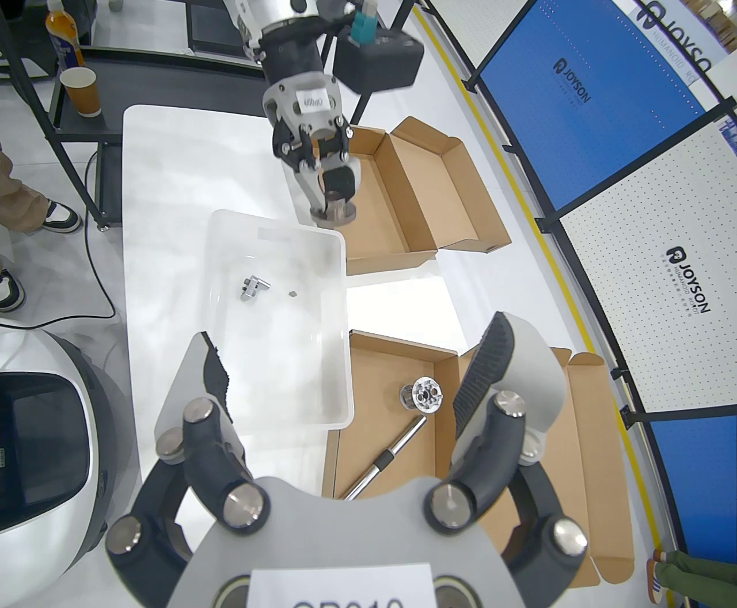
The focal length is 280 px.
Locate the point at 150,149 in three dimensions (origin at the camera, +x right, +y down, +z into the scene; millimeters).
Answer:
(-360, -275, 469)

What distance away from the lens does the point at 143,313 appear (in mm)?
383

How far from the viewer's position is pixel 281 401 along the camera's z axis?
1.372ft

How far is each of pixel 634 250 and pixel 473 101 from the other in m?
1.652

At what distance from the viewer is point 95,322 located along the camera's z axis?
86.1 centimetres

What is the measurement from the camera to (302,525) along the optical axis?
0.179 feet

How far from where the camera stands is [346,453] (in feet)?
1.401

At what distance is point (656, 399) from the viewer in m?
1.499

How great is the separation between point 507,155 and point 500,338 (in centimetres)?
257.7

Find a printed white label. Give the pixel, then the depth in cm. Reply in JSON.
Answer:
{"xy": [314, 102], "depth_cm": 25.7}

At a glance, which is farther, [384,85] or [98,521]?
[98,521]

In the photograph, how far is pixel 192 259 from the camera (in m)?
0.436

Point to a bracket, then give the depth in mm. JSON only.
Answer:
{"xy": [254, 287], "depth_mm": 449}

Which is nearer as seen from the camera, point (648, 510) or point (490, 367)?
point (490, 367)

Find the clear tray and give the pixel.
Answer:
(289,358)

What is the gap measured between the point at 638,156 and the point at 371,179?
73.69 inches

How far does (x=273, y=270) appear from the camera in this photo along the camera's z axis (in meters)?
0.482

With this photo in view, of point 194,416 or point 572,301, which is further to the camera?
point 572,301

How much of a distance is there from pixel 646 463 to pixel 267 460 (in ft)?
7.639

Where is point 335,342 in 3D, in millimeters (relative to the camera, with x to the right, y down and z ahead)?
(-33, 60, 429)
